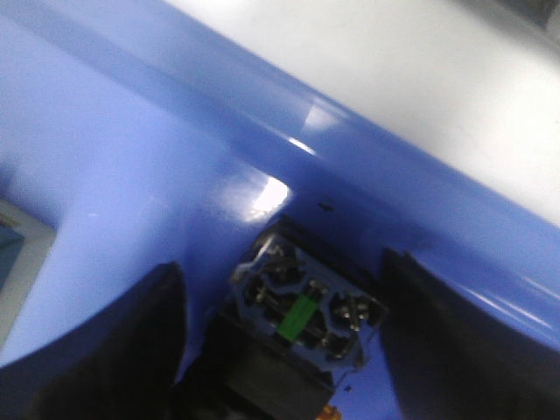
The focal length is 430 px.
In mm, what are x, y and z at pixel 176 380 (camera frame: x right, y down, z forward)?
(-27, 50, 113)

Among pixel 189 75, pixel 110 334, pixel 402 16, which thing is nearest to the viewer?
pixel 110 334

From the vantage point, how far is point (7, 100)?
13.5 cm

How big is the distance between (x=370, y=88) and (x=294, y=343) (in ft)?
0.246

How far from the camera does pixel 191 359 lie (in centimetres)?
13.6

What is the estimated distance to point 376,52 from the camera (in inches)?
5.00

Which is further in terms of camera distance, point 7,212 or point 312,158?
point 7,212

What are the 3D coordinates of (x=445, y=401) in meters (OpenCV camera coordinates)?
(0.033, 0.042, 0.086)

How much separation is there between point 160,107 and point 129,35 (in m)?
0.030

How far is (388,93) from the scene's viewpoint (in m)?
0.127

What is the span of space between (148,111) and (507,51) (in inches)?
4.19

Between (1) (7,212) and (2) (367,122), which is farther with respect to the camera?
(1) (7,212)

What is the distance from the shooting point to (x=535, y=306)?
0.380 ft

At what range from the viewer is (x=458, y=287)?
127 mm

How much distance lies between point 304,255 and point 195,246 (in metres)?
0.046

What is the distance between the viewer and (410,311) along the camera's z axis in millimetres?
101

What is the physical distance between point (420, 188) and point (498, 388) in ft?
0.146

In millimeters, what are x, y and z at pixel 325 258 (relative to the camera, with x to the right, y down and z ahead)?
(11, 16, 103)

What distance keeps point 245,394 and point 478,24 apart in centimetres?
11.8

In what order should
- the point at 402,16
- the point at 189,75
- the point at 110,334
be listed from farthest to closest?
the point at 402,16 → the point at 189,75 → the point at 110,334

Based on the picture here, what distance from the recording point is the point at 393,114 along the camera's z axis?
128 mm

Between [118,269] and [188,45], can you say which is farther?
[118,269]

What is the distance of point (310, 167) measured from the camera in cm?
11.7
